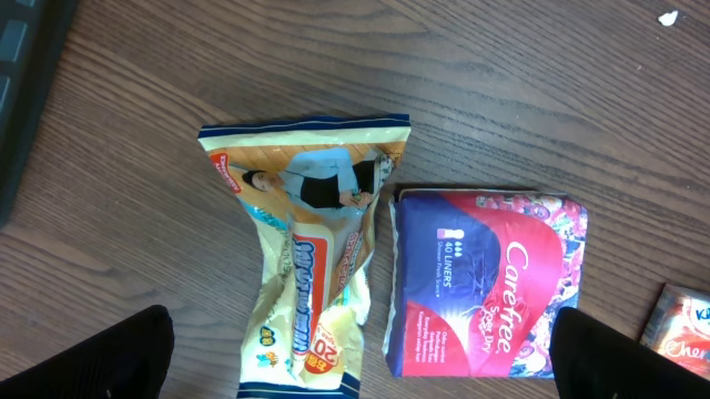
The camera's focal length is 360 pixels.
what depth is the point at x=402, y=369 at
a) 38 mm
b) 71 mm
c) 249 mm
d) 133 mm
c)

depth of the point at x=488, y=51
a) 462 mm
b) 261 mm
b)

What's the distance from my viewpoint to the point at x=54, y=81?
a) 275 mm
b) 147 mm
a)

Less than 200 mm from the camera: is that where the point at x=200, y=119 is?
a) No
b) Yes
a)

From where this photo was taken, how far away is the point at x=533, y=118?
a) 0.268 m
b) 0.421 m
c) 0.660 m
a)

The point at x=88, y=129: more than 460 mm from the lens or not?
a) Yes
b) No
b)

